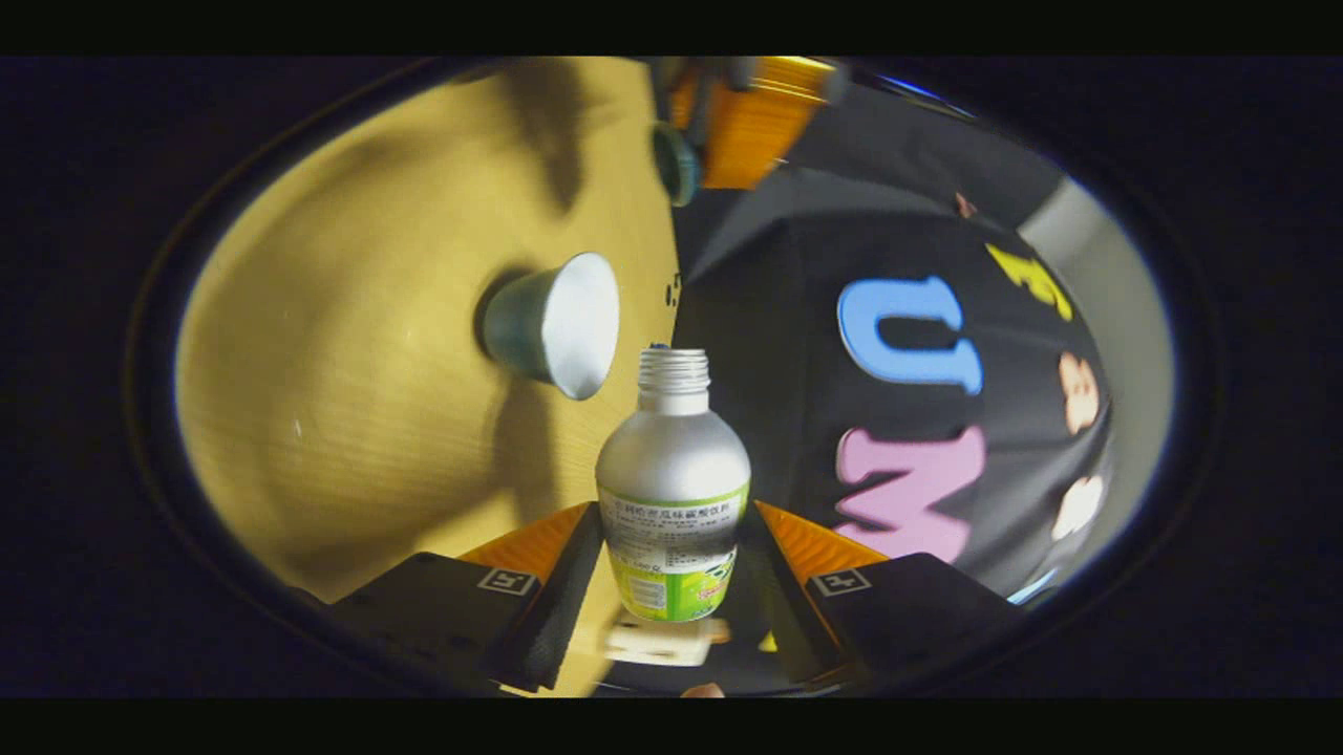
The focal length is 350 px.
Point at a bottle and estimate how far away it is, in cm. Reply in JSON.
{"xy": [674, 465], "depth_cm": 11.4}
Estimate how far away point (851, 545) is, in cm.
9.9
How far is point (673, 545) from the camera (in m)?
0.118
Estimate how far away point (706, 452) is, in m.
0.118
